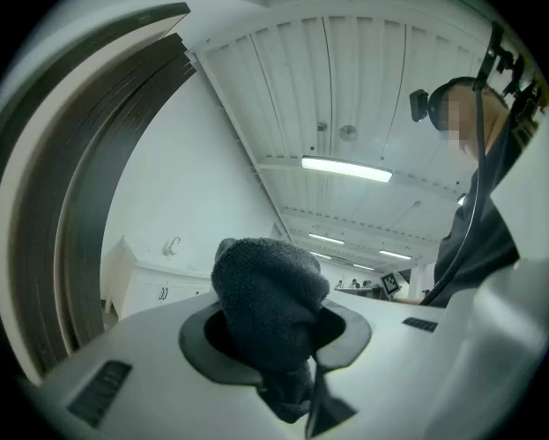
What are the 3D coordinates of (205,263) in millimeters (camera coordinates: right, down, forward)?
(-1097, 693, 1923)

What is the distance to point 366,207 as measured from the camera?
2.580m

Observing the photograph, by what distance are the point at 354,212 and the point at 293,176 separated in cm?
173.5

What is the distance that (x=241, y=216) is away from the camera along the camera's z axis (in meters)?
2.548

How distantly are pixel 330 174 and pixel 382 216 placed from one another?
171.3 centimetres

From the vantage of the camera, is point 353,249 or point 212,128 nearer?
point 212,128

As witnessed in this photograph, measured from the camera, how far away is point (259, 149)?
7.292 ft

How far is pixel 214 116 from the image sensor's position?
142.1 centimetres

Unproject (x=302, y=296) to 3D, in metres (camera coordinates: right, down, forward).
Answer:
(0.016, 0.044, 0.068)

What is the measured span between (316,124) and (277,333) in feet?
6.527

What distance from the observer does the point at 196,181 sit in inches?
58.68

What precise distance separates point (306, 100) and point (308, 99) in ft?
0.110

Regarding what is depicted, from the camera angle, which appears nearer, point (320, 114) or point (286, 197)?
point (320, 114)

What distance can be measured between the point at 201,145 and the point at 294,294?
189.6 cm

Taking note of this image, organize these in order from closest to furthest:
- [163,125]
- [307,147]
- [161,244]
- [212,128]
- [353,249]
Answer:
[163,125] < [161,244] < [212,128] < [307,147] < [353,249]

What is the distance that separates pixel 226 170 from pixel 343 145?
1.748 meters

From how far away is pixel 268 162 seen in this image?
7.419 ft

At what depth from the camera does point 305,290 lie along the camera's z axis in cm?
6.9

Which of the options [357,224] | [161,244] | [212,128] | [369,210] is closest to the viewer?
[161,244]

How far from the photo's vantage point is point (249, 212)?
282.1 cm

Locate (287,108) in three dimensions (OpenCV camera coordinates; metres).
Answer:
(0.172, -1.423, 1.387)

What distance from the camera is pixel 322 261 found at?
17.476 ft

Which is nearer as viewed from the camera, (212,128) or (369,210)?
(212,128)
